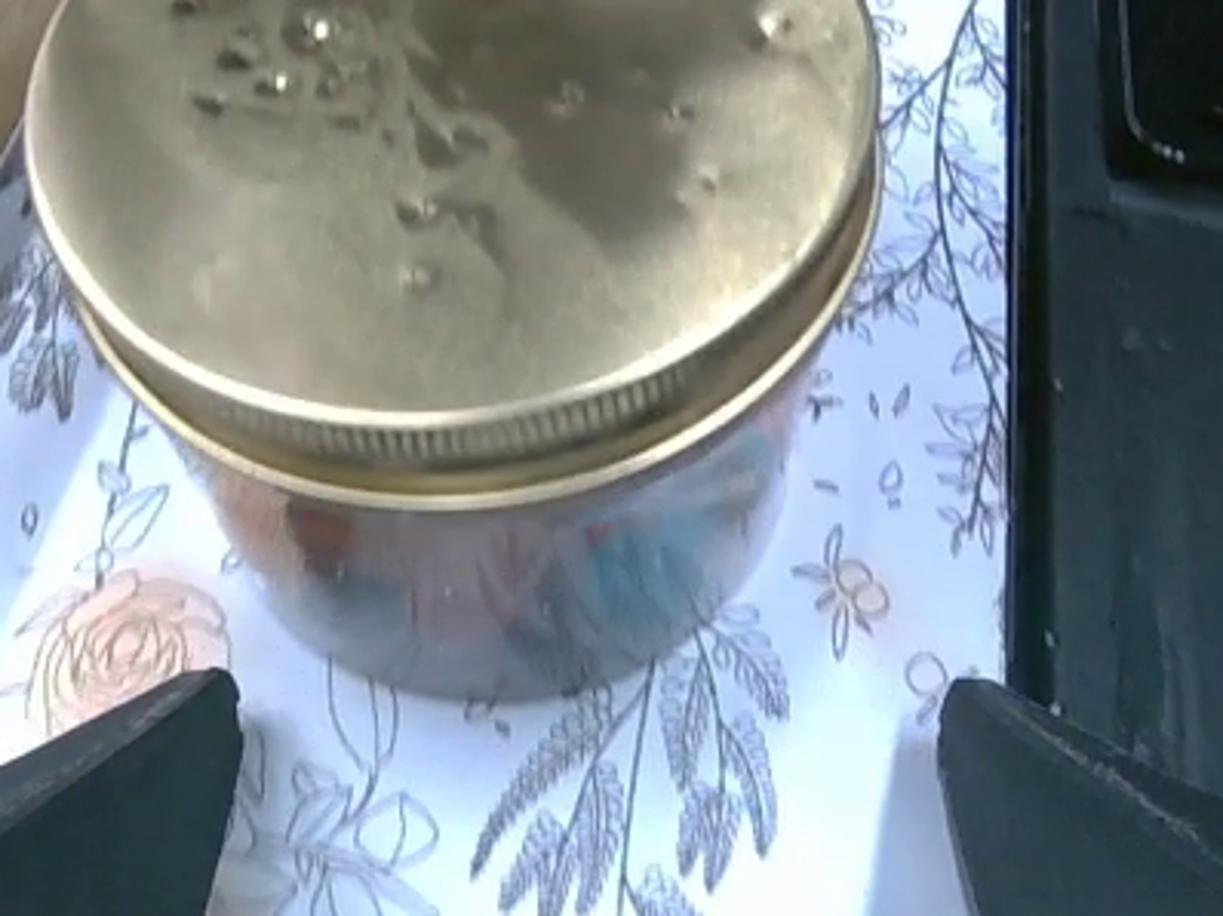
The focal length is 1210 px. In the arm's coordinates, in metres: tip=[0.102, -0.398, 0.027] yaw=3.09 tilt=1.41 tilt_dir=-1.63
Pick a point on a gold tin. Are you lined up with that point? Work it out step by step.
Gold tin: pixel (450, 130)
Going straight down, the gripper lands at: (588, 703)
Error right in the image ≈ -0.016 m
Error up in the image ≈ 0.029 m
Image right, in the arm's axes = (cos(yaw), sin(yaw)) = (cos(3.09), sin(3.09)) = (-0.999, 0.052)
Image up, in the arm's axes = (-sin(yaw), cos(yaw)) = (-0.052, -0.999)
Move = error right · image right + error up · image up = -0.016 · (-0.999, 0.052) + 0.029 · (-0.052, -0.999) = (0.014, -0.030) m
New position = tip + move = (0.102, -0.398) + (0.014, -0.030) = (0.116, -0.428) m
Length of the move = √(0.014² + (-0.030)²) = 0.033 m
Lined up (within 0.02 m)? 0.033 ≥ 0.02, so no
